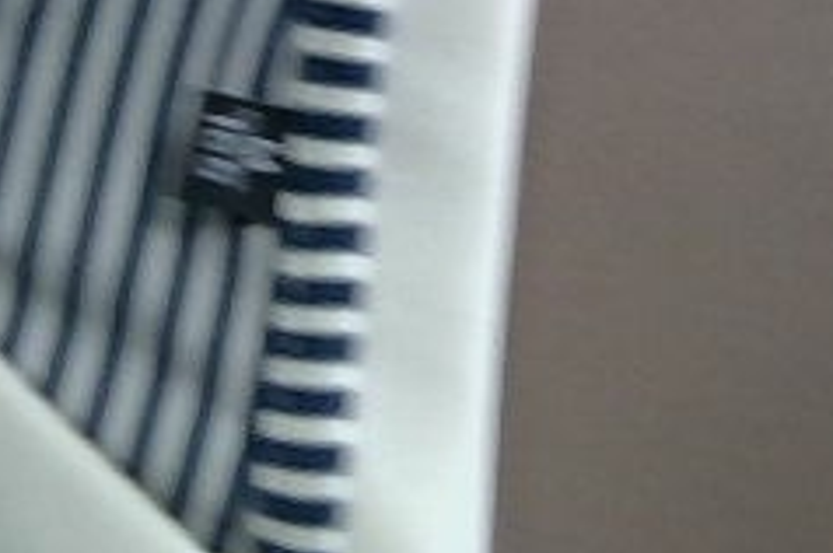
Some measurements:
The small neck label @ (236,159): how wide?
1 centimeter wide.

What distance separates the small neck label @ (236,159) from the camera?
That's 20 centimeters.

